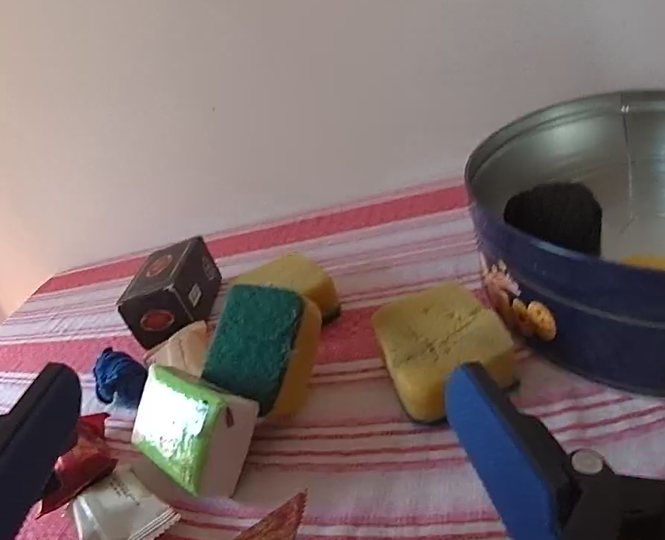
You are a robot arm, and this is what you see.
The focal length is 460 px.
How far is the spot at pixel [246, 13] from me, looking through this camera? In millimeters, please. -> 394
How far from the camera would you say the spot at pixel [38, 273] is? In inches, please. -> 24.6
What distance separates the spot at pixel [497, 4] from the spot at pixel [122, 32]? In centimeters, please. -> 39.6
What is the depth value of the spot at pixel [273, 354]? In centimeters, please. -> 22.5
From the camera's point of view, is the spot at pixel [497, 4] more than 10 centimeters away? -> Yes.
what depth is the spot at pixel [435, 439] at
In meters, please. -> 0.197
